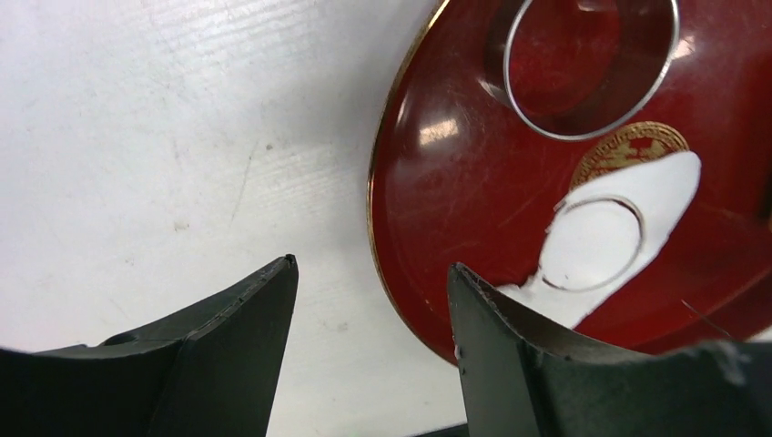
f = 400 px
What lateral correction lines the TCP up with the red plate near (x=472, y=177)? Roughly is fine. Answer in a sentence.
With respect to the gripper tips, the lateral displacement of the red plate is 5cm right.
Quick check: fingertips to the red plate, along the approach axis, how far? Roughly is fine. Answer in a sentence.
In the gripper's forward direction, the gap from the tips to the red plate measures 8cm.
